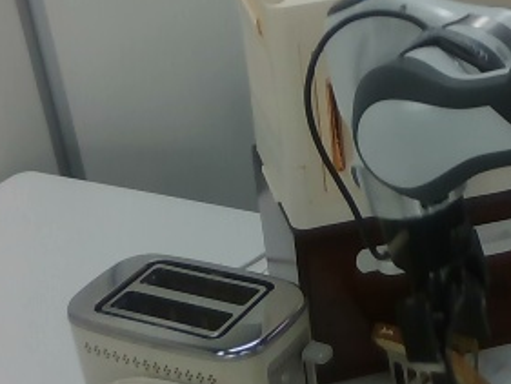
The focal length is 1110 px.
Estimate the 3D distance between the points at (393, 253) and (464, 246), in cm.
6.1
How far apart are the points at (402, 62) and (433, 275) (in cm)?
23.2
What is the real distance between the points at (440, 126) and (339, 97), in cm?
16.8
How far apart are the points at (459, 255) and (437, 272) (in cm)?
2.5
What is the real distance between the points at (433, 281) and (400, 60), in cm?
23.0
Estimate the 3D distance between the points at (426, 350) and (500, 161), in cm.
24.9
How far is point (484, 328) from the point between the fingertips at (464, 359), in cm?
4.5
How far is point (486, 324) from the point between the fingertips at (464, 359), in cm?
4.6
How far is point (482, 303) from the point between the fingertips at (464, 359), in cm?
5.7
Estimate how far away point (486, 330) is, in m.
1.055
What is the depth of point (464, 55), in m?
0.783
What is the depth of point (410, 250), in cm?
94.1
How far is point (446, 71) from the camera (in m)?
0.759
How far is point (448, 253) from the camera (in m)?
0.940
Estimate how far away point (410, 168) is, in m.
0.770
